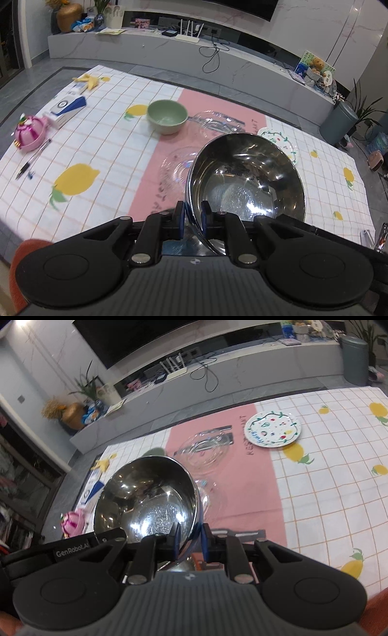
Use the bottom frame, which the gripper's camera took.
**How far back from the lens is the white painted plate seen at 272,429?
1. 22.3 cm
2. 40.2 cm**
2

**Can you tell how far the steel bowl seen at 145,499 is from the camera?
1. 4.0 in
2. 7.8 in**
2

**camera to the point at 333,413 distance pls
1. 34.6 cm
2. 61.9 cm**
1

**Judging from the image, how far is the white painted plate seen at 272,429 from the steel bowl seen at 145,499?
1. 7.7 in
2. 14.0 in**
2

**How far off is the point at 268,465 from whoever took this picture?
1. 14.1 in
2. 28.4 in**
1

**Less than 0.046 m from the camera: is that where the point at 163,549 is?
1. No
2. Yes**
1

